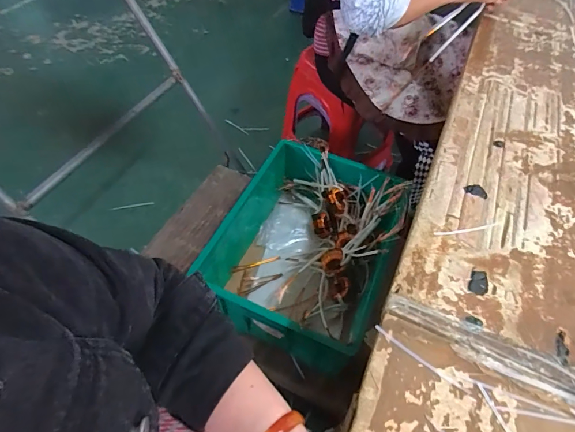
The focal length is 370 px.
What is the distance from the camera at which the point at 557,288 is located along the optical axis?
458 millimetres

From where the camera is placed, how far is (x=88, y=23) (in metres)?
2.359

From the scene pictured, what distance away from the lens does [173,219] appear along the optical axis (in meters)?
1.248

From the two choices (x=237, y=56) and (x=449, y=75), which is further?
(x=237, y=56)

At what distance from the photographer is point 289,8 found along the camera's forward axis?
96.54 inches

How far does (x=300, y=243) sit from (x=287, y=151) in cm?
30.3

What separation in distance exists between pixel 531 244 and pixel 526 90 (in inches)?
15.02

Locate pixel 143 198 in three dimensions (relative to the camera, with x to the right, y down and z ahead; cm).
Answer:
(-58.4, -6.9, 148.1)

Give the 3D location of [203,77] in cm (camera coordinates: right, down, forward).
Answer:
(-48.4, -79.7, 209.9)

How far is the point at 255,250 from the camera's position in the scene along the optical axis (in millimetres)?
1151

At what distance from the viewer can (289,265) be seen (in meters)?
1.102

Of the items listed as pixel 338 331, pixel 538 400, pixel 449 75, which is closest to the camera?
pixel 538 400

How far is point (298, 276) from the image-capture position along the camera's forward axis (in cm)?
104.9

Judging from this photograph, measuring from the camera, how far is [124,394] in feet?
0.736

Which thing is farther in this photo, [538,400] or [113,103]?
[113,103]

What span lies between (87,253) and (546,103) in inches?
31.35

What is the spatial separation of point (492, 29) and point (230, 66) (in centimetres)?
160.0

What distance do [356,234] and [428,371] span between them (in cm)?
62.3

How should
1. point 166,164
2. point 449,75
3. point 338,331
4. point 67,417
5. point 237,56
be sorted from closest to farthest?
point 67,417, point 338,331, point 449,75, point 166,164, point 237,56

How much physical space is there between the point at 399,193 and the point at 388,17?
43.7cm

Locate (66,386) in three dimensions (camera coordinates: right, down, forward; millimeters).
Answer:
(-116, 90, 193)

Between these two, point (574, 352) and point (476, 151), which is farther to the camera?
point (476, 151)

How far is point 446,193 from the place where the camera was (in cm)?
54.5
